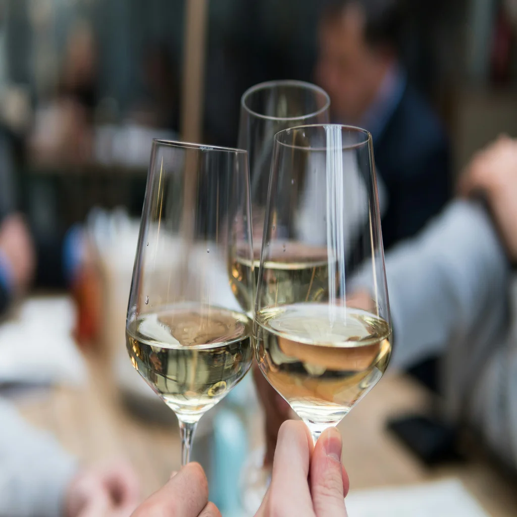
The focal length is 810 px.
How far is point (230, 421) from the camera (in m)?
0.639
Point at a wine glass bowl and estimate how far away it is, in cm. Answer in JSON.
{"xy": [322, 274], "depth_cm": 38.7}
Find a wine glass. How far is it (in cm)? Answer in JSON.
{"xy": [257, 143], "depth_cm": 46.8}
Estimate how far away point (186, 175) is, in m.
0.407
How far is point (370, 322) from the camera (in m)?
0.382
